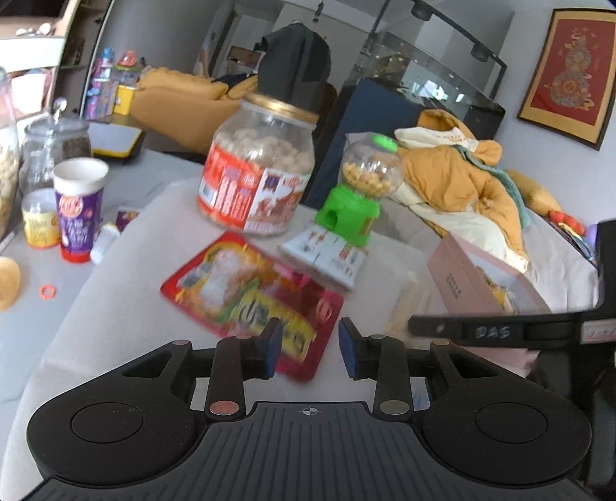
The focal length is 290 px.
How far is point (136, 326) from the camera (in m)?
0.159
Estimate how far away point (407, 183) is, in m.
1.033
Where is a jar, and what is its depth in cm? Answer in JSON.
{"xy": [260, 164], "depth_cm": 26.7}
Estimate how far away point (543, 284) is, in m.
0.834
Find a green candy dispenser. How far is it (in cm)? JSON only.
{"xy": [370, 171], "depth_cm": 34.7}
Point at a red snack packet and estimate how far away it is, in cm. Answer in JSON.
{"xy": [231, 288], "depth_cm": 20.9}
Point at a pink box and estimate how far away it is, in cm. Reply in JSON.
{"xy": [465, 291], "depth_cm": 32.0}
